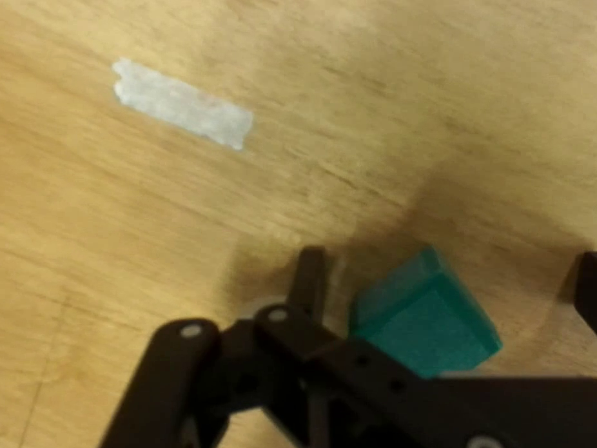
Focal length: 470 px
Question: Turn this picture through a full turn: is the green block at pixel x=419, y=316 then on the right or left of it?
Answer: right

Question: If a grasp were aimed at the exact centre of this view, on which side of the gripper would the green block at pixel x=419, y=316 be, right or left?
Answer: right

